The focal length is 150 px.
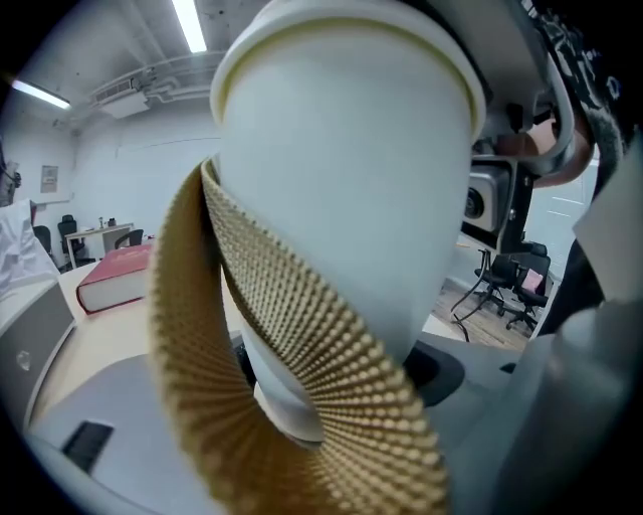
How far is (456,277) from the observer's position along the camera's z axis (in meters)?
2.550

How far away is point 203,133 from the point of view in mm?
1770

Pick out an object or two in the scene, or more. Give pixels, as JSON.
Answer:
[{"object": "tan ribbed sleeve", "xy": [300, 342]}, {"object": "travel cup", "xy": [352, 181]}]

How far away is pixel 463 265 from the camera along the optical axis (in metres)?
2.404

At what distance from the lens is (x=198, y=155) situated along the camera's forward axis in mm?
1858

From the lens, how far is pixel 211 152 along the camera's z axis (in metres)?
1.926
